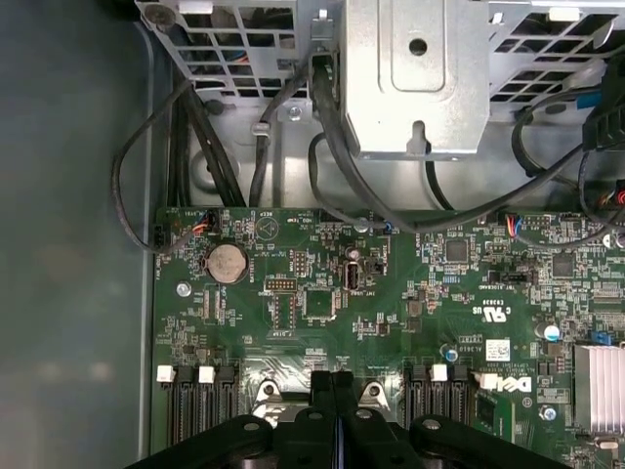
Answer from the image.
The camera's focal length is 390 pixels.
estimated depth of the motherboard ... 205 mm
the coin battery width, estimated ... 19 mm
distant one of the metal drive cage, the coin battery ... The coin battery
